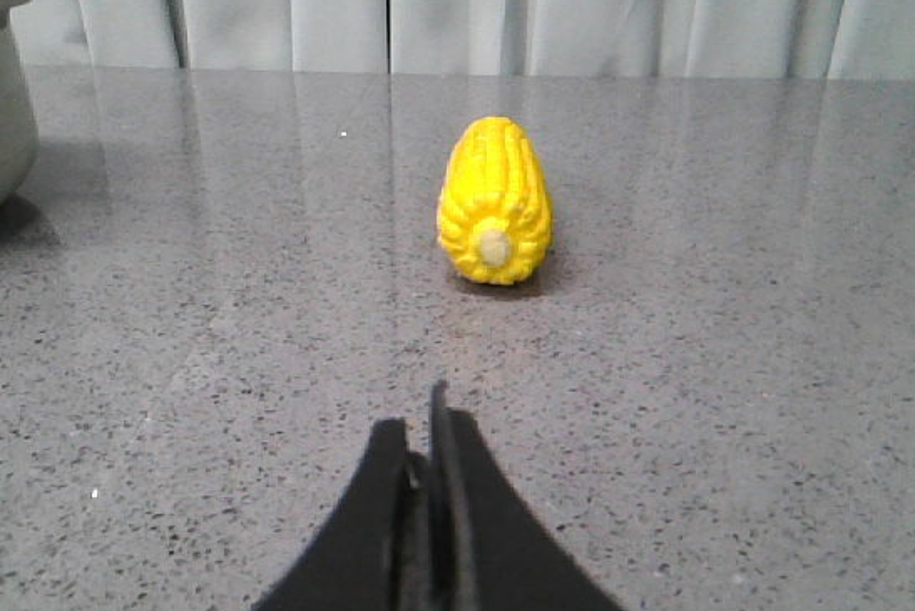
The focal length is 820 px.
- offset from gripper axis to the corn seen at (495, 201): right 1.2 in / down 1.1 in
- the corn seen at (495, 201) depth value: 13.3 in
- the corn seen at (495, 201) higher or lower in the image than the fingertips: higher
